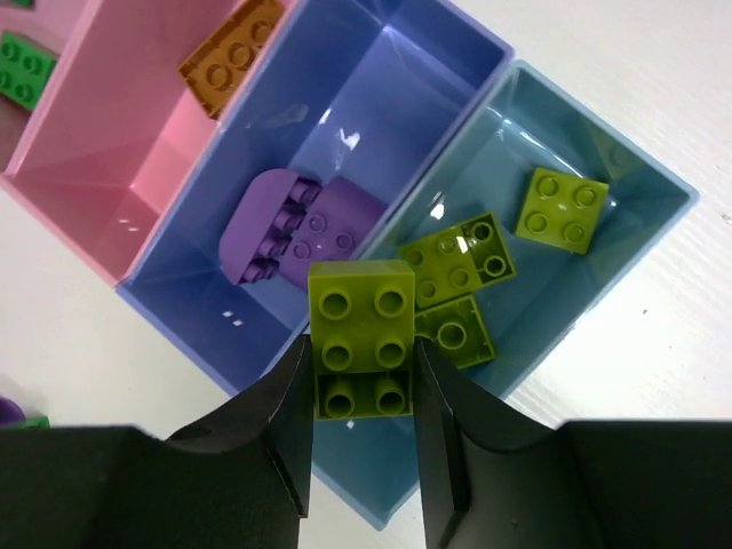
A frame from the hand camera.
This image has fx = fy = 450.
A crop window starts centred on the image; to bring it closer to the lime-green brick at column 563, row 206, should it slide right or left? right
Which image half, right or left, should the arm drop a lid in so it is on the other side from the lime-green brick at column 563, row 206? left
